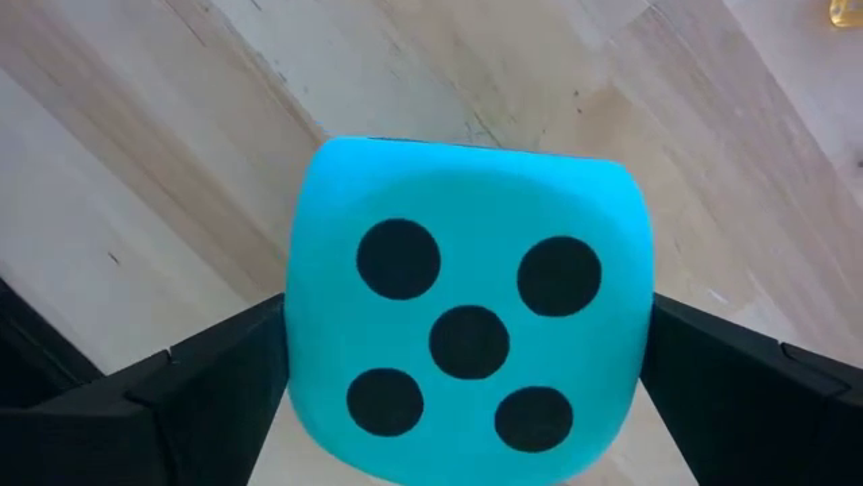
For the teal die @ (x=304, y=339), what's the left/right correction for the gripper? Left by 38 mm.
